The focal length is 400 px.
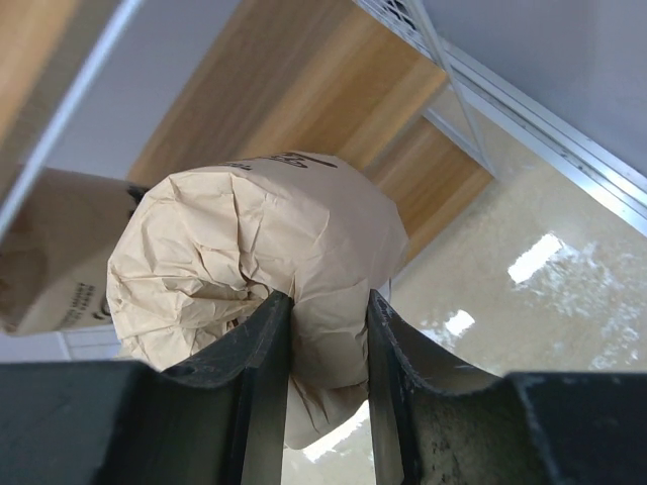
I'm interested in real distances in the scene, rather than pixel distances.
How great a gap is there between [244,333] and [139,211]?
7.6cm

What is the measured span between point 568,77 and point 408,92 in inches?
8.88

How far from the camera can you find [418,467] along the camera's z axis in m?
0.07

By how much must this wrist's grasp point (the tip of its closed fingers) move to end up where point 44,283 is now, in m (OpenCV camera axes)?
(-0.150, 0.000, 0.058)

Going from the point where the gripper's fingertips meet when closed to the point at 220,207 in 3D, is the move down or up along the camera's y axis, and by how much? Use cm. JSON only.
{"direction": "up", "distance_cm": 3.2}

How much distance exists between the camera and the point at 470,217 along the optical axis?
0.46m

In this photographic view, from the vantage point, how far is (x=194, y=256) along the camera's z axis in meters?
0.14

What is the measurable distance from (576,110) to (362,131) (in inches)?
11.21

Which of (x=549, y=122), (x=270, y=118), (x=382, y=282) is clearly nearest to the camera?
(x=382, y=282)

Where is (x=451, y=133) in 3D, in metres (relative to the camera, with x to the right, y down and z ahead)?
(0.141, -0.135, 0.466)

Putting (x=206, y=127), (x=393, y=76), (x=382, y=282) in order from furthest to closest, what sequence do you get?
(x=206, y=127), (x=393, y=76), (x=382, y=282)

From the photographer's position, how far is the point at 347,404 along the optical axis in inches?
5.43

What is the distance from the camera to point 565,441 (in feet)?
0.10

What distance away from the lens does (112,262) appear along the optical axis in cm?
15.0

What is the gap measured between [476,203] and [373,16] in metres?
0.26

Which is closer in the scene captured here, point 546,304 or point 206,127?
point 206,127

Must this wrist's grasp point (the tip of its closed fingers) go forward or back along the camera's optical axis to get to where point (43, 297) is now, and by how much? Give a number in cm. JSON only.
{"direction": "forward", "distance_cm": 6.3}

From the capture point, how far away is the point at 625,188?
0.40 metres

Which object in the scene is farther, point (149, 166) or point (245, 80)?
point (149, 166)

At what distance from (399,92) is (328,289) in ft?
0.50

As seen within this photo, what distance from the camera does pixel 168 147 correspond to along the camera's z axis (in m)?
0.34

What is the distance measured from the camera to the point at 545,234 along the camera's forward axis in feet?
1.37

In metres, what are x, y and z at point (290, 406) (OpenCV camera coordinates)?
(-0.014, 0.055, 0.137)

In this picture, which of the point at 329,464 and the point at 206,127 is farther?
the point at 329,464

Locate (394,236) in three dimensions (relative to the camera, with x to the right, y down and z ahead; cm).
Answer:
(2.5, -0.5, 15.9)

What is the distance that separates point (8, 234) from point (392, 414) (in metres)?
0.20

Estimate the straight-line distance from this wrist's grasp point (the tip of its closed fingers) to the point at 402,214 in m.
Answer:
0.35
